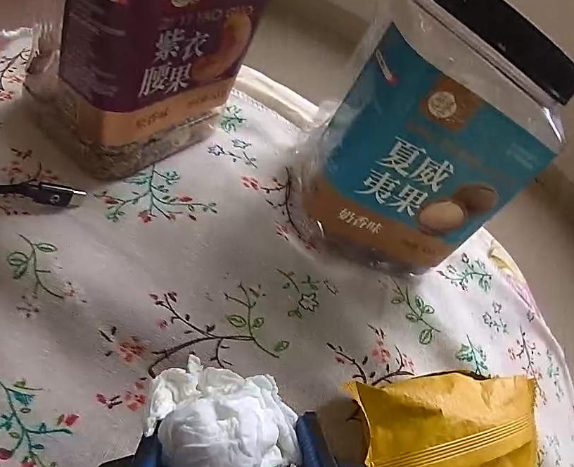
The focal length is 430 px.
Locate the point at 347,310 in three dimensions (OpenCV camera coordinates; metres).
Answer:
(0.029, 0.037, 0.207)

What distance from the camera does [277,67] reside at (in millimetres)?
977

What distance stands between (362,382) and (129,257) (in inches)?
4.65

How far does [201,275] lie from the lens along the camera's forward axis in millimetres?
188

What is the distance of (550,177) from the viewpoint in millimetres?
1315

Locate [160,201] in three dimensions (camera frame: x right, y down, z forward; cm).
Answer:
(-6.1, -1.7, 20.4)

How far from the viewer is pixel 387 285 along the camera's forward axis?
23.4 centimetres

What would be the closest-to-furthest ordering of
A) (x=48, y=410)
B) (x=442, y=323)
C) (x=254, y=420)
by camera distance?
(x=254, y=420) → (x=48, y=410) → (x=442, y=323)

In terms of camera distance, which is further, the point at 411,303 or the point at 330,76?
the point at 330,76

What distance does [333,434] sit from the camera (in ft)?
0.542

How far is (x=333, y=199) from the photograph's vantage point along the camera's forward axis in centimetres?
21.0

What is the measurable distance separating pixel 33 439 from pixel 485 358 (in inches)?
9.35

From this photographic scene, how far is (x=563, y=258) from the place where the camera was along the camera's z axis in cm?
107.3

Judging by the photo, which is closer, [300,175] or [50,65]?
[50,65]

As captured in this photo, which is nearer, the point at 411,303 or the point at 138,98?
the point at 138,98

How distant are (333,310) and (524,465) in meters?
0.136

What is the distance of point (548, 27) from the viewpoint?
41.46 inches

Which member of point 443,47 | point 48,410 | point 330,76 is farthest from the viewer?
point 330,76

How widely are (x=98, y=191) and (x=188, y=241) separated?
0.167 feet

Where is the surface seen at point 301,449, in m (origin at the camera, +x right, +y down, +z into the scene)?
(0.005, 0.054, 0.100)

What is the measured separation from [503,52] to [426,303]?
0.475 ft

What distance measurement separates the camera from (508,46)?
0.478 ft
